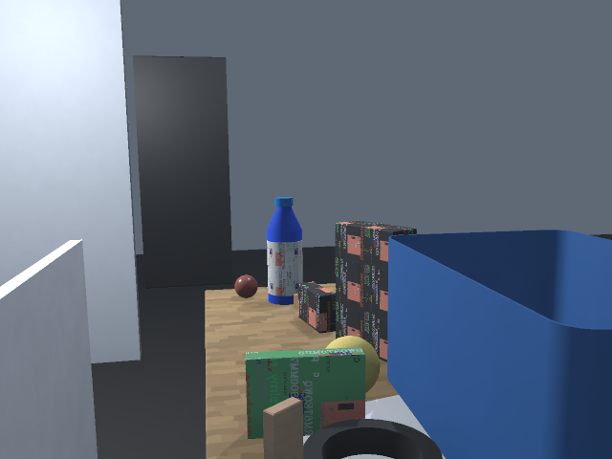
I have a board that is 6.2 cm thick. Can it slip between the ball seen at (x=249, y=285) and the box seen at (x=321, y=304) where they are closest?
yes

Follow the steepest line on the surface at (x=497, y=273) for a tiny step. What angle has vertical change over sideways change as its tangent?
90°

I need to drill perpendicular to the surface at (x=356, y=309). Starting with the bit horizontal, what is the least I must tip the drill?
0°

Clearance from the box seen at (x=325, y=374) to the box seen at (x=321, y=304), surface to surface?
25.8 cm

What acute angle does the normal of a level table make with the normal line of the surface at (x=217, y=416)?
0°

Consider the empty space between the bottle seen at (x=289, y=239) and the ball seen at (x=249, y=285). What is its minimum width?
2.2 cm

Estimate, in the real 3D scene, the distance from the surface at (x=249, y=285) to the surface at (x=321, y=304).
21.3 cm

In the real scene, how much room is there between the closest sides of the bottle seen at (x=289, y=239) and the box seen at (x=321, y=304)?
7.2 cm

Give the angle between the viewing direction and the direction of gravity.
82°

